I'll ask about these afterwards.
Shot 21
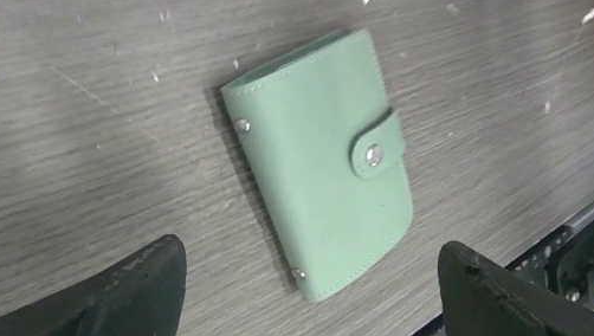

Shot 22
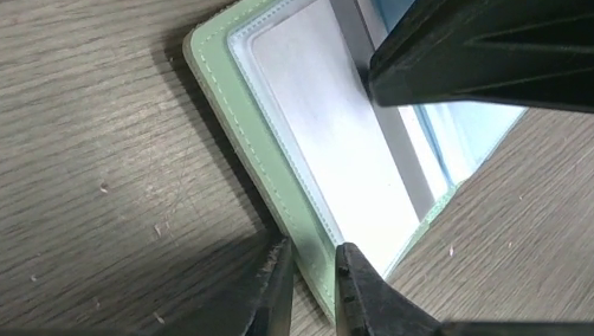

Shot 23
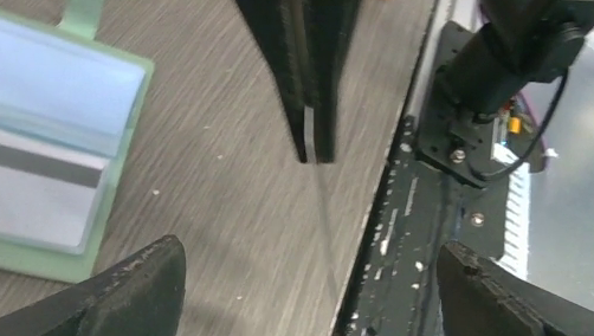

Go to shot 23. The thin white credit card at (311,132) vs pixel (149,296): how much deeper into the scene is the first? The thin white credit card at (311,132) is more remote from the camera than pixel (149,296) by 5.7cm.
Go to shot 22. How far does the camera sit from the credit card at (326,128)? Measured from the camera, the credit card at (326,128) is 15.2cm away.
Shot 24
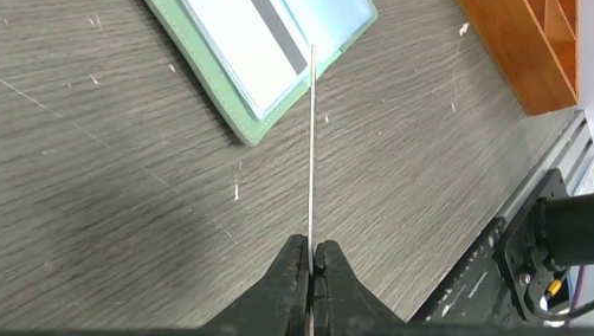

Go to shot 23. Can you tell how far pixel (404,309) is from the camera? In camera coordinates, pixel (404,309) has a depth of 32.2cm.
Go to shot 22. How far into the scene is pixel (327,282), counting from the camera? The depth of pixel (327,282) is 15.5cm.
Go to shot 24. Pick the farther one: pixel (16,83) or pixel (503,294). Comparing how far pixel (16,83) and pixel (503,294) are from the camera, the farther is pixel (503,294).
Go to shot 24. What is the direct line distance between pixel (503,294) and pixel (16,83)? distance from pixel (503,294) to pixel (16,83) is roughly 35.9cm
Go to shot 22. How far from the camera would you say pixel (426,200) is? The camera sees pixel (426,200) at a depth of 18.5cm.
